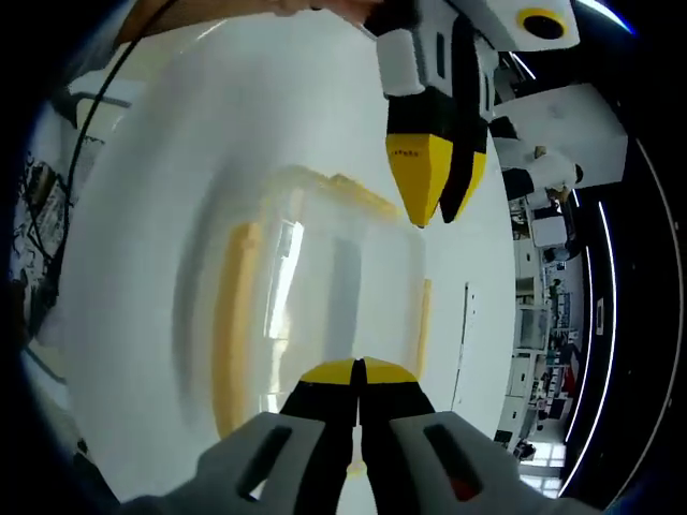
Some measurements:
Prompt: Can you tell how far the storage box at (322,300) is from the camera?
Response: That's 20.5 centimetres.

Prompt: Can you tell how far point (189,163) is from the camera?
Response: That's 13.4 centimetres.

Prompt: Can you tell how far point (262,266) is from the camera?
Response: That's 17.2 centimetres.

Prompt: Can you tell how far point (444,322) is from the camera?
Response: That's 34.4 centimetres.

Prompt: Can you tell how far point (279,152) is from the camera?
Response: That's 19.1 centimetres.

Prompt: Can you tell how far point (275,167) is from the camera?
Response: That's 18.7 centimetres.

